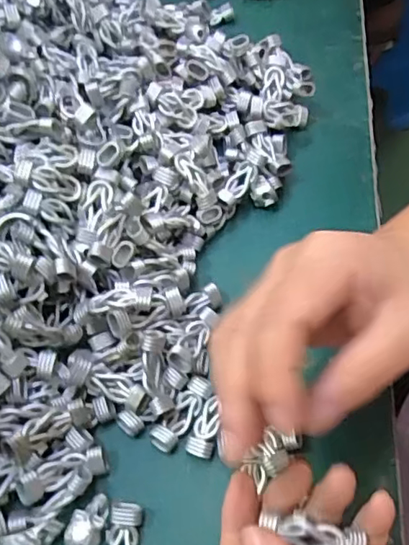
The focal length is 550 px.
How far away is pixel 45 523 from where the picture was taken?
10.66 inches

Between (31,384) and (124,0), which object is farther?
(124,0)

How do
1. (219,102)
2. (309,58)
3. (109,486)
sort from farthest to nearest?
(309,58) > (219,102) > (109,486)

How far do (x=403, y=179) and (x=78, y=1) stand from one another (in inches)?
45.48

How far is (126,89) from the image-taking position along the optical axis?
365mm

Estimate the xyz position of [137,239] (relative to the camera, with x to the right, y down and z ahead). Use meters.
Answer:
(-0.038, -0.018, 0.331)

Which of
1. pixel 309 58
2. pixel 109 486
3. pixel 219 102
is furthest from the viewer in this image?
pixel 309 58

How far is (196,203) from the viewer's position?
1.197 feet

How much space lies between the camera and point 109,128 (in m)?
0.374

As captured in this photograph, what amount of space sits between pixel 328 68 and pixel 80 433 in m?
0.336

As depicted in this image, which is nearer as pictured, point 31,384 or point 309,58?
point 31,384

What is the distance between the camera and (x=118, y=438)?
0.305m

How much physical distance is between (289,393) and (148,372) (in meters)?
0.124

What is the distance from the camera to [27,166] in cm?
32.7

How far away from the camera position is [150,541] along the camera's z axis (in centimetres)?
27.5

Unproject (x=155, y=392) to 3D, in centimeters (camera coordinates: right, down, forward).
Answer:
(-2.6, 6.7, 30.0)

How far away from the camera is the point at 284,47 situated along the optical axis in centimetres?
46.2

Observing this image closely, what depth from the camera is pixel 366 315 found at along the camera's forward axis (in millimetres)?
219

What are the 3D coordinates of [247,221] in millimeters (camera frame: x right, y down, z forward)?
(31, -33, 379)

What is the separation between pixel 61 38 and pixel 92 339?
22.4cm

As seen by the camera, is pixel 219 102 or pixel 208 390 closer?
pixel 208 390

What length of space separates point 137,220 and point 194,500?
163 millimetres

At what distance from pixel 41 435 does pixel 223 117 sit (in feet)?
0.813
